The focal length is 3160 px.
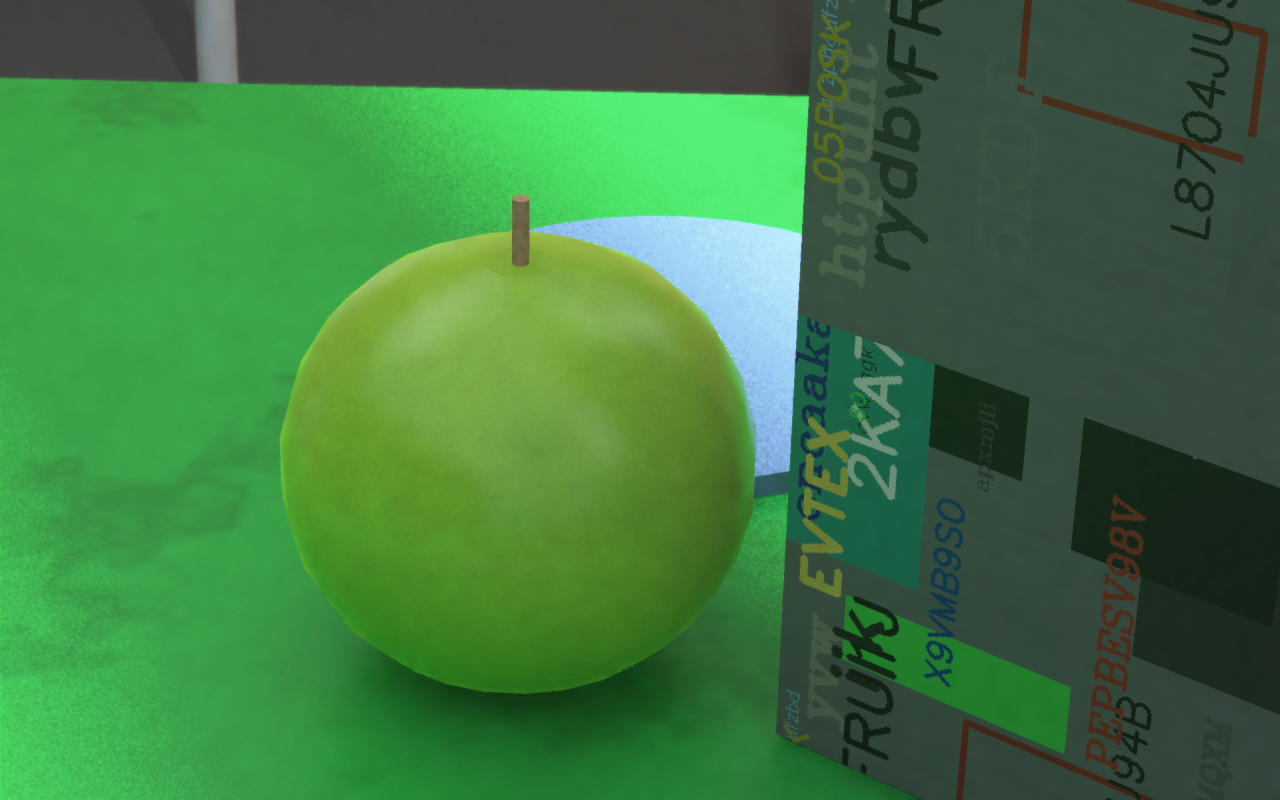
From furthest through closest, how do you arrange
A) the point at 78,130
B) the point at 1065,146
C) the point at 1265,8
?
the point at 78,130
the point at 1065,146
the point at 1265,8

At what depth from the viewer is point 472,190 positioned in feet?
2.07

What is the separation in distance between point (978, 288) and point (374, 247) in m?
0.22

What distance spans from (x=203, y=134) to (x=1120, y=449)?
296 millimetres

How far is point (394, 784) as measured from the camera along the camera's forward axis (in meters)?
0.45

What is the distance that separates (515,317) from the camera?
441 mm

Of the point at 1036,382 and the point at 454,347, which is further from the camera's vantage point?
the point at 454,347

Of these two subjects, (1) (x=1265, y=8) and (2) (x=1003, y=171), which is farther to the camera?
(2) (x=1003, y=171)

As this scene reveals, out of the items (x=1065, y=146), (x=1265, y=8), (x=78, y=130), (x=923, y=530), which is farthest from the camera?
(x=78, y=130)

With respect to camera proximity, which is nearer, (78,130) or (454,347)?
(454,347)

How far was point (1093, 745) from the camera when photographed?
1.394 feet

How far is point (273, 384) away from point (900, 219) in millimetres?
175

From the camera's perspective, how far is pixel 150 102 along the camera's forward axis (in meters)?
0.67

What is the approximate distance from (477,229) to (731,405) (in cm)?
17.0

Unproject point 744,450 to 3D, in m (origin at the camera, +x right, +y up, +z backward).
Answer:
(0.015, -0.007, -0.456)

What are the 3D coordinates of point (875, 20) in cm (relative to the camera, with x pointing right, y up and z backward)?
(3.0, 4.8, -40.3)

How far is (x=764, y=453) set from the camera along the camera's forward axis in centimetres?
53.0

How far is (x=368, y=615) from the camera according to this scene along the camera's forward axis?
450 mm

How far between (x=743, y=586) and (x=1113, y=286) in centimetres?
12.1

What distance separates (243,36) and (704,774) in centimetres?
195.4

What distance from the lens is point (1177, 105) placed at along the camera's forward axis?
0.38m

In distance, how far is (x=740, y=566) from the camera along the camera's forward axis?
50.5 centimetres

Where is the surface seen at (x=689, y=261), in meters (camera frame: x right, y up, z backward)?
(0.009, 0.026, -0.594)
